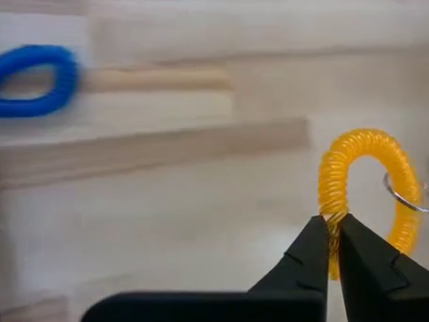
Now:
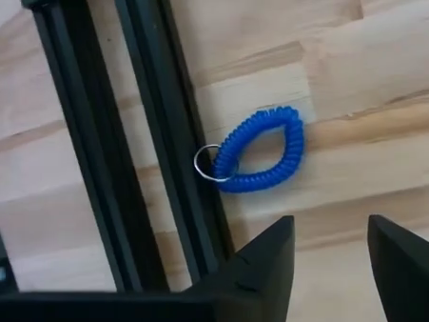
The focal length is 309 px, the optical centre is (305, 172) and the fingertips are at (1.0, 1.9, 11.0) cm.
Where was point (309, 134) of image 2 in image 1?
[85, 77]
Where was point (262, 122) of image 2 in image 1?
[29, 55]
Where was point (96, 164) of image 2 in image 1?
out of view
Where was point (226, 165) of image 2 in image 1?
out of view
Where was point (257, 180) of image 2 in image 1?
[19, 107]
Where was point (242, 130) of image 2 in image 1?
[5, 58]
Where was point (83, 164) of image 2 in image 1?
out of view
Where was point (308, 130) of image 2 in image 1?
[84, 73]
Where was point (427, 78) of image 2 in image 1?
[187, 52]
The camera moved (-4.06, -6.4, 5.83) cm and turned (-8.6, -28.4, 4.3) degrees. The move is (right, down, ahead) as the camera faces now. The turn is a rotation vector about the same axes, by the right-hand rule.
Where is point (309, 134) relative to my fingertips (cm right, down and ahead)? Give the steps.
Same point in image 1: (85, 77)
Lens distortion: small
Corrected for the turn = (85, 77) rotated by (8.6, 28.4, -4.3) degrees = (255, 56)
Parallax in y = 56 − 134 = -78 px
Pixels from centre = 56 − 172 = -116 px
Depth = (focal length × move down − pixels from centre × move ahead) ÷ parallax = (309 × (-6.4) − (-116) × 5.83) ÷ (-78) = (-1977.6 − (-676.28)) ÷ (-78) = -1301.32 ÷ (-78) = 16.7 cm
Right of the camera = (x − centre x) × depth ÷ focal length = (309 − 305) × 16.7 ÷ 309 = 0.2 cm
Down from the camera = (y − centre y) × depth ÷ focal length = (134 − 172) × 16.7 ÷ 309 = -2.1 cm
Offset = (right, down, depth) − fingertips = (0.2, -2.1, 16.7) − (1.0, 1.9, 11.0) = (-0.8, -4.0, 5.7) cm
Would the fingertips close on that exact spot? no
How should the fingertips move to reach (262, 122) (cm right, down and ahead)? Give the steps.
Same point in image 1: (29, 55)
Lens distortion: small
Corrected for the turn = (29, 55) rotated by (8.6, 28.4, -4.3) degrees = (217, 47)
Parallax in y = 47 − 122 = -75 px
Pixels from centre = 47 − 172 = -125 px
Depth = (focal length × move down − pixels from centre × move ahead) ÷ parallax = (309 × (-6.4) − (-125) × 5.83) ÷ (-75) = (-1977.6 − (-728.75)) ÷ (-75) = -1248.85 ÷ (-75) = 16.7 cm
Right of the camera = (x − centre x) × depth ÷ focal length = (262 − 305) × 16.7 ÷ 309 = -2.3 cm
Down from the camera = (y − centre y) × depth ÷ focal length = (122 − 172) × 16.7 ÷ 309 = -2.7 cm
Offset = (right, down, depth) − fingertips = (-2.3, -2.7, 16.7) − (1.0, 1.9, 11.0) = (-3.3, -4.6, 5.7) cm
Would the fingertips close on that exact spot? no
